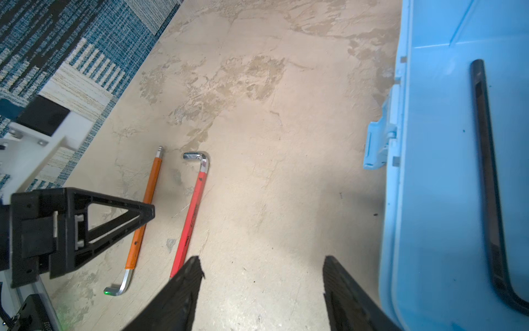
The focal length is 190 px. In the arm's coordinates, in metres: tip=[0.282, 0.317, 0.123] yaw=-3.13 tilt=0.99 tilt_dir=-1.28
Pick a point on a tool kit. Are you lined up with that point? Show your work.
Tool kit: pixel (444, 171)
Spot straight below the gripper: (301, 266)
Gap right in the picture ≈ 0.135 m
Gap up in the picture ≈ 0.069 m
Picture right, in the arm's axes = (cos(yaw), sin(yaw)) = (cos(-3.13), sin(-3.13)) = (-1.000, -0.012)
Picture up, in the arm's axes = (-sin(yaw), cos(yaw)) = (0.012, -1.000)
Move = gap right × picture right + gap up × picture up = 0.135 × (-1.000, -0.012) + 0.069 × (0.012, -1.000) = (-0.134, -0.071) m
Goal = tip + move = (0.282, 0.317) + (-0.134, -0.071) = (0.148, 0.246) m
Distance to move = √((-0.134)² + (-0.071)²) = 0.152 m
Lined up (within 0.02 m)? 0.152 ≥ 0.02, so no
